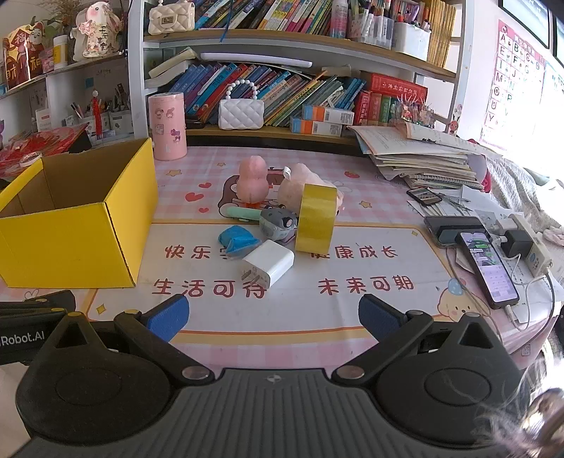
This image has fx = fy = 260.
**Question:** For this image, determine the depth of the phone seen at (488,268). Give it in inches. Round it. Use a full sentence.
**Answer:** Along the camera's viewing axis, the phone seen at (488,268) is 13 in out.

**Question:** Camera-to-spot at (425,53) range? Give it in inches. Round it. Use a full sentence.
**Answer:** The range from the camera to the spot at (425,53) is 20 in.

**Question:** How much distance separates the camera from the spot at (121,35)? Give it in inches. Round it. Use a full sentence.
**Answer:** The spot at (121,35) has a depth from the camera of 21 in.

